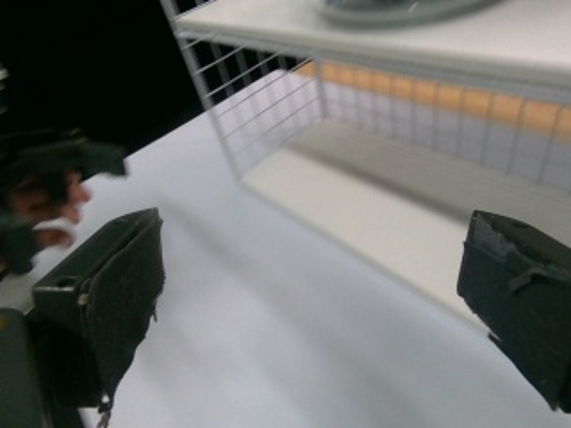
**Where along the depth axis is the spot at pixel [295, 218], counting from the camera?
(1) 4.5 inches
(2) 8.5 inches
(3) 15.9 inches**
3

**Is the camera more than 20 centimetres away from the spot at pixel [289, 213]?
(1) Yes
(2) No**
1

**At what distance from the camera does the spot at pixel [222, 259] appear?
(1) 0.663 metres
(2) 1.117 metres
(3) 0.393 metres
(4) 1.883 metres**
3

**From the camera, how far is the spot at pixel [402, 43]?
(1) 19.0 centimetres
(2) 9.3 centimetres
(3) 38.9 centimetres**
1

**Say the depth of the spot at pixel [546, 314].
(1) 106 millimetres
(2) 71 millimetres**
2

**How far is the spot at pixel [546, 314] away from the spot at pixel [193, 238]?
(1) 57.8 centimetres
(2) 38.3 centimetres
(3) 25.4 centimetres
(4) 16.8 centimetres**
2

